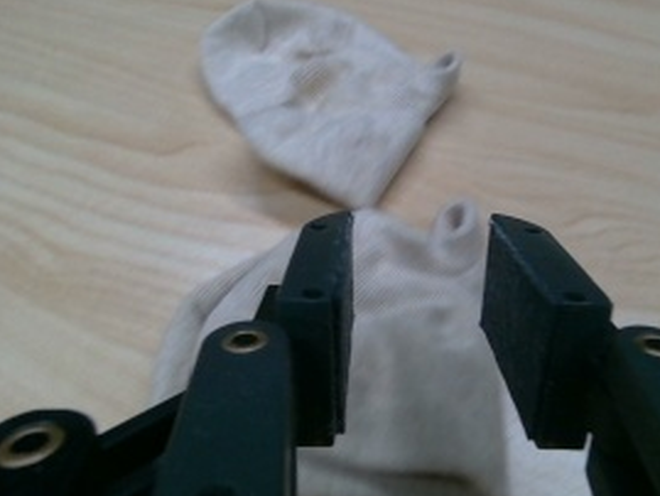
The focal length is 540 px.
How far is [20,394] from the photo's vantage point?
0.512 feet

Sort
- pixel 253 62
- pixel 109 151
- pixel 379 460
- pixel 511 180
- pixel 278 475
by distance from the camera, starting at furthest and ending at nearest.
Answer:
pixel 253 62
pixel 109 151
pixel 511 180
pixel 379 460
pixel 278 475

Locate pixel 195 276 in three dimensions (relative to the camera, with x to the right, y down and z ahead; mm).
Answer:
(-43, 9, 177)

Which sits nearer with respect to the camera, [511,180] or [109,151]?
[511,180]

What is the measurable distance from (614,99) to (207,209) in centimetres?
17.6

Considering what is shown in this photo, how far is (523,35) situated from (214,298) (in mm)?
197

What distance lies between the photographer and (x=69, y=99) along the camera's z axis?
9.40 inches

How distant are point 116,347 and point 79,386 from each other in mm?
14

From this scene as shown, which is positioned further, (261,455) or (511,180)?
(511,180)

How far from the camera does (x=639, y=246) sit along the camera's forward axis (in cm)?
17.1

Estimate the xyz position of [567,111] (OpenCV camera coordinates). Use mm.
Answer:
(100, -58, 216)

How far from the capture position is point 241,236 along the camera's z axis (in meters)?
0.18

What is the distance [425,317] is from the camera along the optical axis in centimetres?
14.1

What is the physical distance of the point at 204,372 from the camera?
0.07m

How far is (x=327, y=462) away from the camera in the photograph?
0.433 feet

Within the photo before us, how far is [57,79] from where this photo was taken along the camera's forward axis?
0.816 feet

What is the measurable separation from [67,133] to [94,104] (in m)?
0.02

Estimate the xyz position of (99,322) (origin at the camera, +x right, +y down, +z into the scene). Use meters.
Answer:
(-0.069, 0.023, 0.169)

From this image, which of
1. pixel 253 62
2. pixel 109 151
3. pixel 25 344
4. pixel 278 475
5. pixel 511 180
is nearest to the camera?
pixel 278 475

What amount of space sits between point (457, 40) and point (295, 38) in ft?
0.26

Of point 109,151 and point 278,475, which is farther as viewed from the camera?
point 109,151

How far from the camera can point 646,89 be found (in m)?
0.22

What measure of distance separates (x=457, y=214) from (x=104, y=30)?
20.6cm
